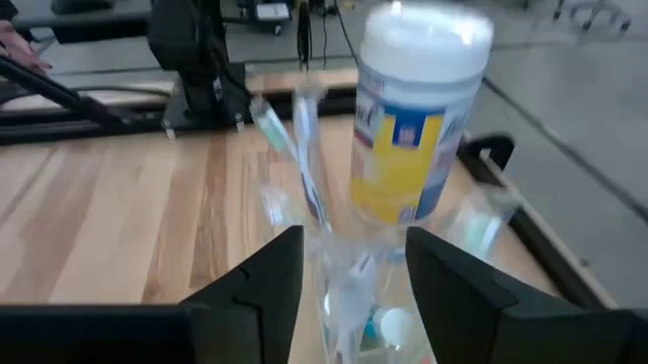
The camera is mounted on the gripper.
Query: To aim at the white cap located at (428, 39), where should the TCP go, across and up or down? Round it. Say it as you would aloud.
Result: right: three inches, up: three inches
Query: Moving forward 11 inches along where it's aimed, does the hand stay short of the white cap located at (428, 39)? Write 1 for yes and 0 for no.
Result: 0
